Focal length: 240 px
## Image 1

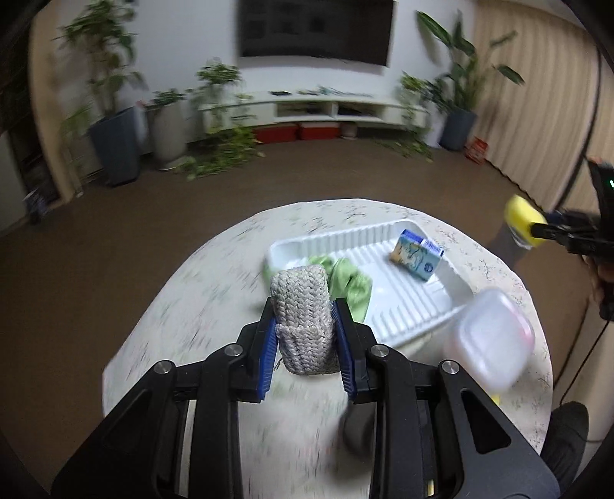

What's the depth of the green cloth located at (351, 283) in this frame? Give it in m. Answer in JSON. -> {"result_m": 0.265}
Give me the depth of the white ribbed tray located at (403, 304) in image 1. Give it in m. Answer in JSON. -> {"result_m": 0.313}
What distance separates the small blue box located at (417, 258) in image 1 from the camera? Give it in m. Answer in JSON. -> {"result_m": 0.335}
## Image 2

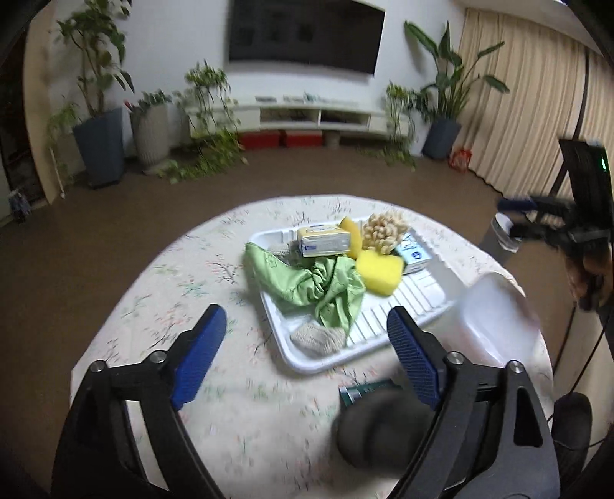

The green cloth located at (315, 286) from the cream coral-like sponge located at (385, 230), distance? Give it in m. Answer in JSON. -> {"result_m": 0.145}
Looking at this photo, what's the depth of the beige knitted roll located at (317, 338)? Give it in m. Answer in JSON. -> {"result_m": 0.221}
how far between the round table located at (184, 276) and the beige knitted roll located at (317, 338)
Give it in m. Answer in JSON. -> {"result_m": 0.193}
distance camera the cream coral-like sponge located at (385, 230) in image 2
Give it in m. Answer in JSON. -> {"result_m": 0.326}
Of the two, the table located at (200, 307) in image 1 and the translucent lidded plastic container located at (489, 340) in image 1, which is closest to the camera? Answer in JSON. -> {"result": "translucent lidded plastic container"}
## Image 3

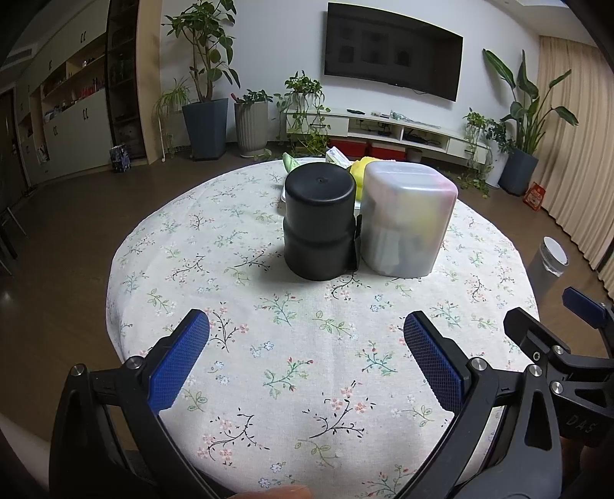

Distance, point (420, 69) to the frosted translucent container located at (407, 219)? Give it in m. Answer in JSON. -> {"result_m": 2.308}
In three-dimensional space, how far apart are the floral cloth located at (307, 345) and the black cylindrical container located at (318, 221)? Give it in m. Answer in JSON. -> {"result_m": 0.119}
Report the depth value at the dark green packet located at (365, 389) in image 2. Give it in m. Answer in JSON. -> {"result_m": 0.207}
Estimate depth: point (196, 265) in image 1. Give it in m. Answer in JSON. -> {"result_m": 0.340}
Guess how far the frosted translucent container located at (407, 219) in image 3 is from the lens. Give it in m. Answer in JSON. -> {"result_m": 0.240}
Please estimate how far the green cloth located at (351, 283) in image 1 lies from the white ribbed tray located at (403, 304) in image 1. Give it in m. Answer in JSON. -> {"result_m": 0.108}
